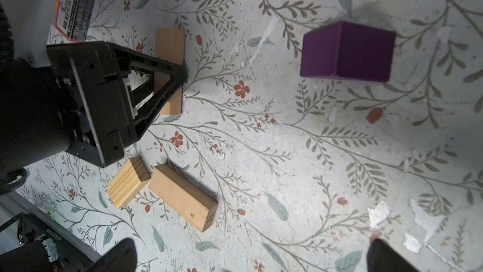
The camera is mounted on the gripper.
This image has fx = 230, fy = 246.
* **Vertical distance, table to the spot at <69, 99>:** 10.1 centimeters
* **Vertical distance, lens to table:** 17.1 centimeters
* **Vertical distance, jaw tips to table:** 9.2 centimeters
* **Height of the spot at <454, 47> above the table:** 0.0 centimeters
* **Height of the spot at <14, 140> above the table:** 12.4 centimeters
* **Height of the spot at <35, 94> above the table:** 11.4 centimeters
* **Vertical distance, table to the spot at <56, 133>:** 10.7 centimeters
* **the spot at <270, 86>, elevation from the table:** 0.0 centimeters
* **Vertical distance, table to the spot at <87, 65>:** 10.1 centimeters
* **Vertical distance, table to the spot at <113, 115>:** 8.8 centimeters
